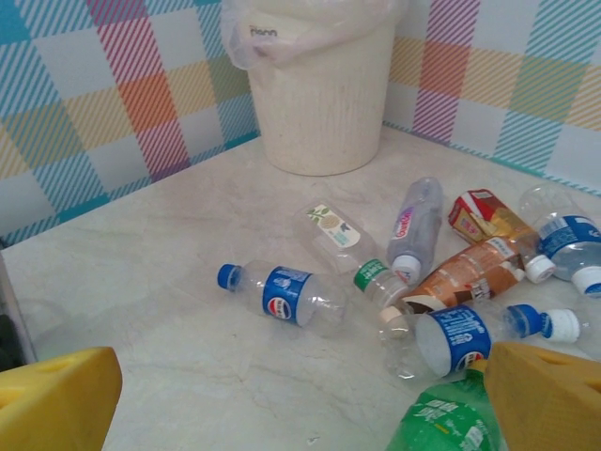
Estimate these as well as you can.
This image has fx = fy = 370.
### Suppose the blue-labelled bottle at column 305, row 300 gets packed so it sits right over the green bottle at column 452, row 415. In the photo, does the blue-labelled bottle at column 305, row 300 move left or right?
Right

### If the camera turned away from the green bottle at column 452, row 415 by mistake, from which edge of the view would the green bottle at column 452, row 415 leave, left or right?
Right

